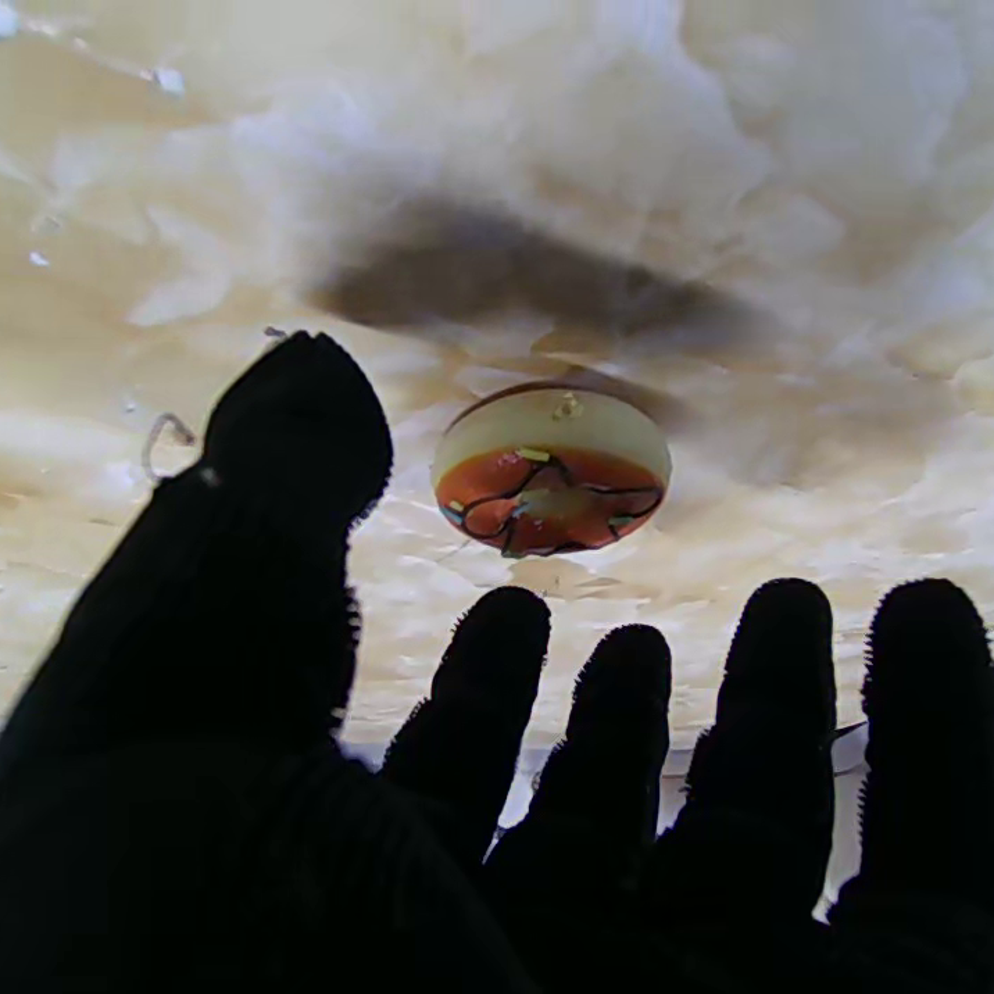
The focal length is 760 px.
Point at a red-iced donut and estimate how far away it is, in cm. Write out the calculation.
Pixel: (551, 467)
Edge pixels: (430, 478), (669, 456)
Size in the image = sqrt((669 - 430)**2 + (478 - 456)**2) = 240 px
Physical size ~ 4.8 cm
Depth = focal length * physical size / size in the image = 760 * 4.8 / 240 = 15.2 cm
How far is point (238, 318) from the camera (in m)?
0.130
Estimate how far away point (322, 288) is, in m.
0.124
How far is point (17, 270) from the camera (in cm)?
11.7
